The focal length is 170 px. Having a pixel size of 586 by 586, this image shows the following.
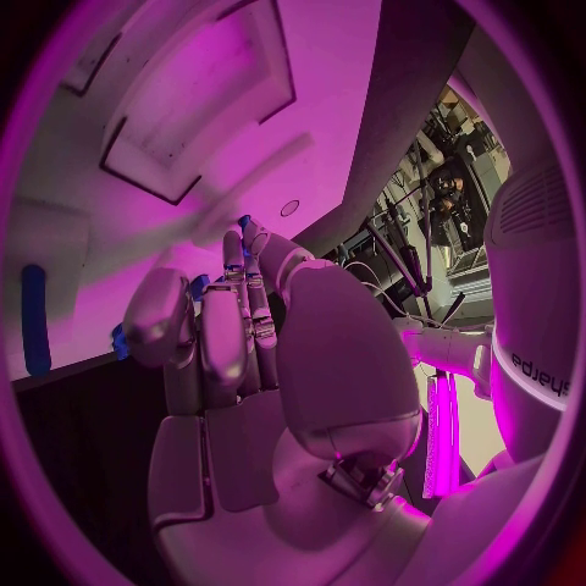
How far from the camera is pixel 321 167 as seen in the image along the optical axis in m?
0.140

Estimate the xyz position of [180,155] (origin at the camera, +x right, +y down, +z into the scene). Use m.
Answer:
(-0.044, -0.044, 0.049)

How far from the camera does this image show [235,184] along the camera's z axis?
0.100 m

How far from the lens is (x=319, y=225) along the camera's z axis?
0.982ft

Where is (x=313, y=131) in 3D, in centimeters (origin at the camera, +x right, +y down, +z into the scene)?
(1.7, -9.2, 9.5)

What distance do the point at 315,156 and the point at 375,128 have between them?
8.0 centimetres

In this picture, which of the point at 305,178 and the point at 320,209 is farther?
the point at 320,209

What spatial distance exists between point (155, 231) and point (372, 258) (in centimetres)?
162.7

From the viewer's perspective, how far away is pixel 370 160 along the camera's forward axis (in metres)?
0.179

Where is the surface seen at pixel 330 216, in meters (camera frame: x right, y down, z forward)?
(0.079, -0.115, 0.295)

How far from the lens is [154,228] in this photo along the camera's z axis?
0.278 ft

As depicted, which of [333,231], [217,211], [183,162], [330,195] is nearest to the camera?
[183,162]

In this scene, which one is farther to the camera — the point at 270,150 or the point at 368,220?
the point at 368,220

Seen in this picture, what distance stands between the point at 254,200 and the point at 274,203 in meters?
0.025

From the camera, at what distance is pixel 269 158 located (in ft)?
0.316

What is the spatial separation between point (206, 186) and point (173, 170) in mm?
39

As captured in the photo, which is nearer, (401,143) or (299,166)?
(299,166)

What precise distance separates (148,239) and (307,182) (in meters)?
0.143

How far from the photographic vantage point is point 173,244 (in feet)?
0.361

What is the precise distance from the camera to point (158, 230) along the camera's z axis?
0.088 m

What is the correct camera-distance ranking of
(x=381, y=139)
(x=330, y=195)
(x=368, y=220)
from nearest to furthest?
(x=381, y=139), (x=330, y=195), (x=368, y=220)

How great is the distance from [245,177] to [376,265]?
157.7 cm

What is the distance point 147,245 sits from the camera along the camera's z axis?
90mm
